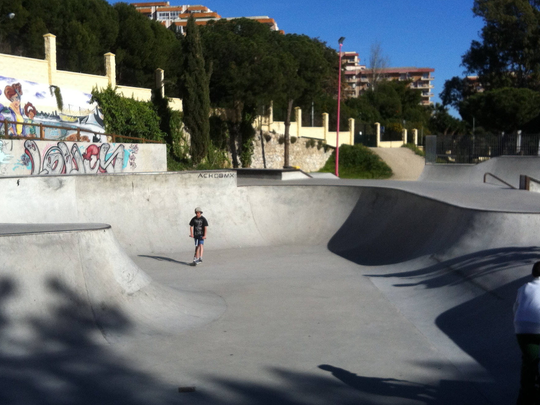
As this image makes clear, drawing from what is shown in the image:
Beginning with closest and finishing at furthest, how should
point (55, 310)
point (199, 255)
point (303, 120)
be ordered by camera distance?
point (55, 310), point (199, 255), point (303, 120)

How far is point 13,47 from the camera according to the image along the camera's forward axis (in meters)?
27.7

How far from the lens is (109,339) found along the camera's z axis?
7.19 m

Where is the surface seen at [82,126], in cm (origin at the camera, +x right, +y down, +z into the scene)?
(-879, -355, 2799)

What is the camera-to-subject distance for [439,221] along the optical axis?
1324 cm

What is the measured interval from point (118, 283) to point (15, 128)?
58.3 ft

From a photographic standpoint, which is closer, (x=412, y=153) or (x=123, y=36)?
(x=123, y=36)

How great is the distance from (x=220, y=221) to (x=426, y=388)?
39.7ft

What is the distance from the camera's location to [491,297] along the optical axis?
8617 millimetres

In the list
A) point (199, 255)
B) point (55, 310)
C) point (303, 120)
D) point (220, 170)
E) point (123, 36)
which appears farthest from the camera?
point (303, 120)

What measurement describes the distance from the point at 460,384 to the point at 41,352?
4520mm

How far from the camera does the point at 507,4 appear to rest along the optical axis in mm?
53890

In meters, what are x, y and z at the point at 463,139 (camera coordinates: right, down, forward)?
(10.14, -3.33, 32.47)

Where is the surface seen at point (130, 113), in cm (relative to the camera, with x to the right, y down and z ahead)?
(-735, -470, 3159)

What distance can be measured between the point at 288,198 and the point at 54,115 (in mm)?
13243

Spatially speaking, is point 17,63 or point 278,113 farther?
point 278,113

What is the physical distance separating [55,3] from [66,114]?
35.5 feet

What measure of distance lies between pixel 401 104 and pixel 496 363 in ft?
242

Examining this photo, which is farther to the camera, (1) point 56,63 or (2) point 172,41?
(2) point 172,41

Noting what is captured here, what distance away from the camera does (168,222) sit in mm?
16931

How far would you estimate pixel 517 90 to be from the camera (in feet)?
148

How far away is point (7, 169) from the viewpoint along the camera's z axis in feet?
61.5

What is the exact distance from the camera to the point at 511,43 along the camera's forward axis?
53.9m
